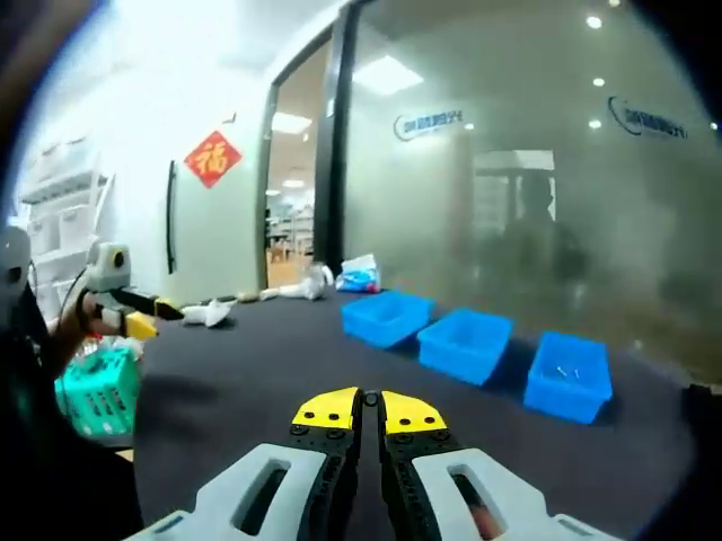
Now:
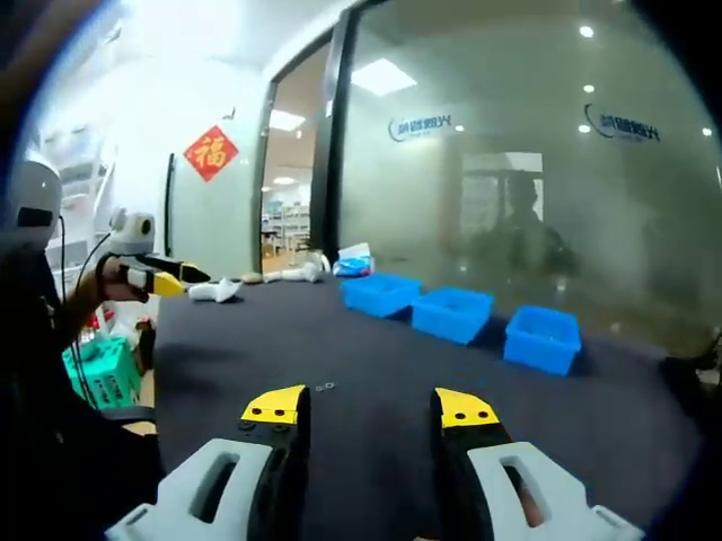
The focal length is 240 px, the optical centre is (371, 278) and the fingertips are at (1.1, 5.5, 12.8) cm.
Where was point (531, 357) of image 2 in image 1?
[555, 406]
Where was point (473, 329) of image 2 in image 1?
[489, 365]
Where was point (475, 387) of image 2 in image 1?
[488, 437]
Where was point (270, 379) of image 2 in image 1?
[258, 418]
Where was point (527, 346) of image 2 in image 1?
[551, 393]
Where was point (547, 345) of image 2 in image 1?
[575, 394]
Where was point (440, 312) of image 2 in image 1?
[452, 349]
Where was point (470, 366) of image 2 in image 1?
[485, 413]
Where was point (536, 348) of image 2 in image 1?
[562, 398]
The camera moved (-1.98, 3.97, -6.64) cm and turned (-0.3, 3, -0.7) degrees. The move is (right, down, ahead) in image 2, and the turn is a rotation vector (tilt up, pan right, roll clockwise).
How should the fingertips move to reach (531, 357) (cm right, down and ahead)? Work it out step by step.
Match in image 1: (555, 406)
Lens distortion: too large to triangulate
Estimated depth ≈ 27.4 cm
Right of the camera ≈ 23.0 cm
Down from the camera ≈ 11.3 cm
From the fingertips = (right, down, depth) - fingertips = (23.0, 11.3, 27.4) - (1.1, 5.5, 12.8) = (21.9, 5.8, 14.6) cm
Is that point where the fingertips would close? no
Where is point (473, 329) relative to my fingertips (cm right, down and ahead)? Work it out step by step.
Match in image 1: (489, 365)
Lens distortion: too large to triangulate
Estimated depth ≈ 35.0 cm
Right of the camera ≈ 16.1 cm
Down from the camera ≈ 8.1 cm
From the fingertips = (right, down, depth) - fingertips = (16.1, 8.1, 35.0) - (1.1, 5.5, 12.8) = (15.0, 2.6, 22.2) cm
Is that point where the fingertips would close? no
